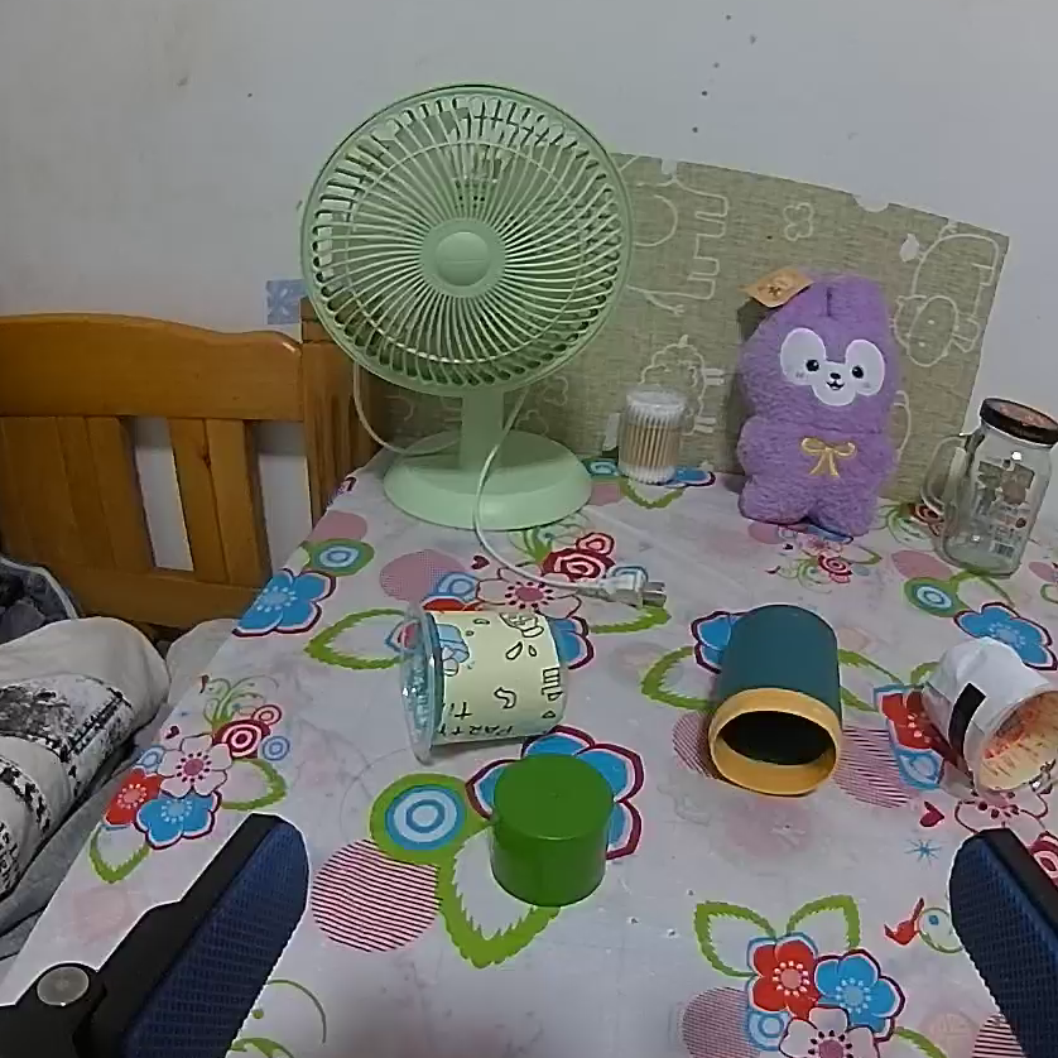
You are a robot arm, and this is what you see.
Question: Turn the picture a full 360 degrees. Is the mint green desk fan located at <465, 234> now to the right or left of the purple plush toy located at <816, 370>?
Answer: left

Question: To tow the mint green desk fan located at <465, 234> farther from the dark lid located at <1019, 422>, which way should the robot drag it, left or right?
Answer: left

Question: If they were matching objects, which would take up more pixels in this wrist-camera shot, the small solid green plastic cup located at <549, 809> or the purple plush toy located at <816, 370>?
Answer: the small solid green plastic cup

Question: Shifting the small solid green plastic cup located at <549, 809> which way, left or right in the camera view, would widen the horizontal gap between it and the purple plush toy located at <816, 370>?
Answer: left

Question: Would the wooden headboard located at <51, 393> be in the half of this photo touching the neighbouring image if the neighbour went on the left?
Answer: yes

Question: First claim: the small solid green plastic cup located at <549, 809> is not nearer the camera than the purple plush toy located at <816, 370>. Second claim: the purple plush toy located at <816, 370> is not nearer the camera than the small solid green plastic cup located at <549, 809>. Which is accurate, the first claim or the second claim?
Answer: the second claim

